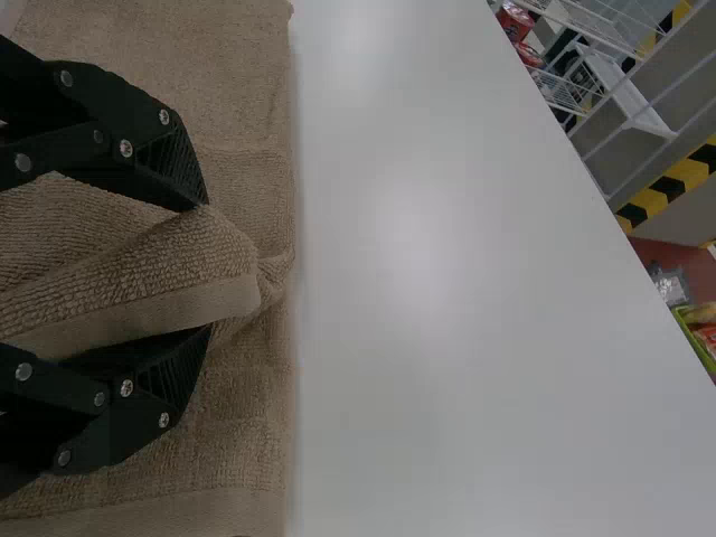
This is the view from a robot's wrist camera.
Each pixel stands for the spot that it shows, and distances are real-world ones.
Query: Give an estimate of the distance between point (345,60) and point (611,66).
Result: 206.0 centimetres
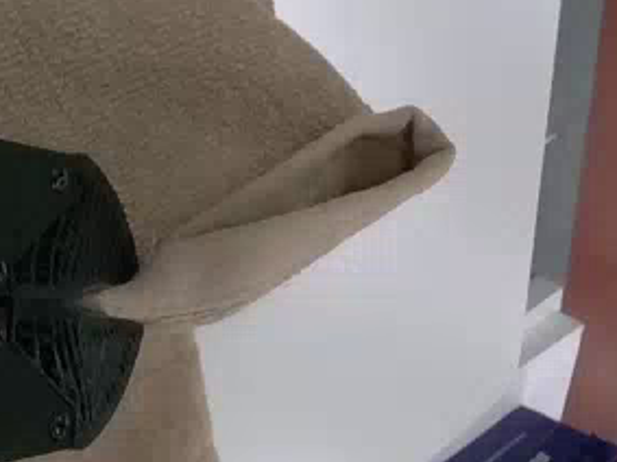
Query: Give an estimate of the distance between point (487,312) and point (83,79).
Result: 45.8 centimetres
